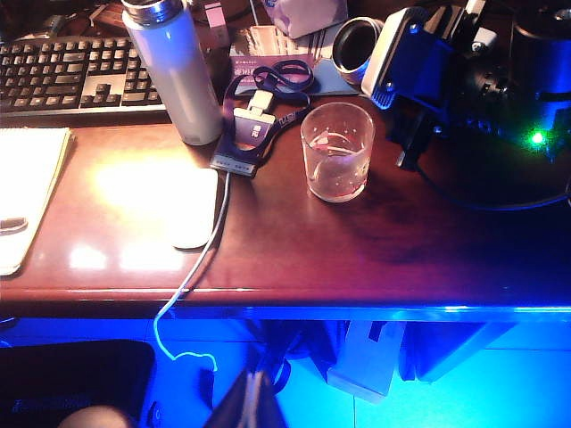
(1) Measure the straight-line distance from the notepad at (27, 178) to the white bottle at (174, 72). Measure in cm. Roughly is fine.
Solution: 26 centimeters
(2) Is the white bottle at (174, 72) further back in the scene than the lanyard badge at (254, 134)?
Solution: nope
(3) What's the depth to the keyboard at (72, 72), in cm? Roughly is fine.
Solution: 60 centimeters
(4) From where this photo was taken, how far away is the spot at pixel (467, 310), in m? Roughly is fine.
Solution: 0.42 meters
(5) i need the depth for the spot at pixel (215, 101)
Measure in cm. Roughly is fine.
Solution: 53 centimeters
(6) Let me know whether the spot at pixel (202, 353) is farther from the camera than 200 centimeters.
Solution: nope
